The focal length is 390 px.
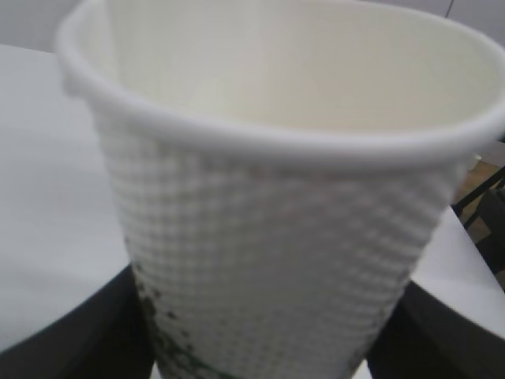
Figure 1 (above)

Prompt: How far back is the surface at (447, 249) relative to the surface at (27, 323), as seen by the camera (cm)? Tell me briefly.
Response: Around 10.7 centimeters deeper.

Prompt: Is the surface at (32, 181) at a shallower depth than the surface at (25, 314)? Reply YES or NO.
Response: NO

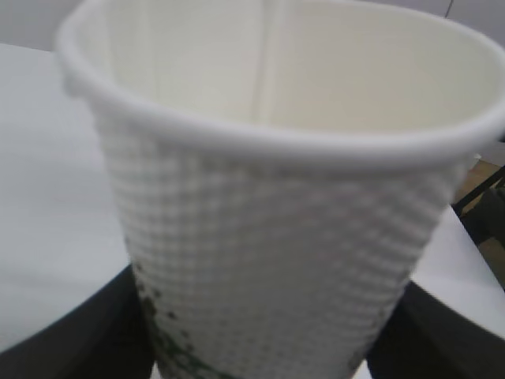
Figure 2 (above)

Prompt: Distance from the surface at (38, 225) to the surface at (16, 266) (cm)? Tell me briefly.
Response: Estimated: 4.0 centimeters.

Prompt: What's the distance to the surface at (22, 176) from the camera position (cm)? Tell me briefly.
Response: It's roughly 31.2 centimeters from the lens.

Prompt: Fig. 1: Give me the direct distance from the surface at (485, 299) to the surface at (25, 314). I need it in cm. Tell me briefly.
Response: roughly 29.8 centimeters

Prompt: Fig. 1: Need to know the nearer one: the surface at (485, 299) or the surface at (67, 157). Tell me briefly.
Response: Looks like the surface at (485, 299).

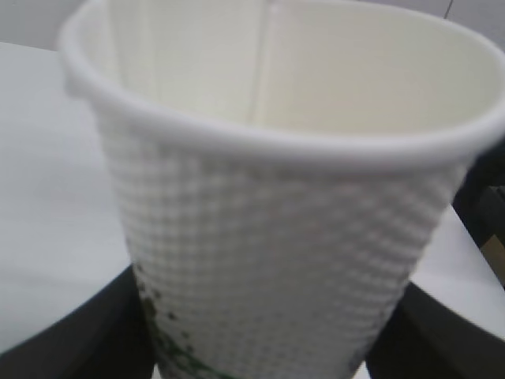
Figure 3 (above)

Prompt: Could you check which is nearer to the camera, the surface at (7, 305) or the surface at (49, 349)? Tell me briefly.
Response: The surface at (49, 349) sits closer.

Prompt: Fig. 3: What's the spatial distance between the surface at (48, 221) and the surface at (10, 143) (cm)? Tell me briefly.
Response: 11.5 centimeters

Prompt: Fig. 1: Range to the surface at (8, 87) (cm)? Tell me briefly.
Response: Roughly 43.5 centimeters.

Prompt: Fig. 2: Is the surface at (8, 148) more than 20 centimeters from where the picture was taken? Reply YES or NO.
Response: YES

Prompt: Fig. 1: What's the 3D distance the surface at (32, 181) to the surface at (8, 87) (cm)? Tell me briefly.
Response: About 18.8 centimeters.

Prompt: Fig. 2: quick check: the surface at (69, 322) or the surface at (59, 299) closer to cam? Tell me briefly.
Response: The surface at (69, 322) is closest.

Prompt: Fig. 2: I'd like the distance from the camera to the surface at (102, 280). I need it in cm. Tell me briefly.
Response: Around 24.3 centimeters.

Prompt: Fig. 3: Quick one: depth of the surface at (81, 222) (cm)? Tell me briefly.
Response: About 28.2 centimeters.

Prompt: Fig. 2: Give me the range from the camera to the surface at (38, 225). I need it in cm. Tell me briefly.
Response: That's 27.3 centimeters.

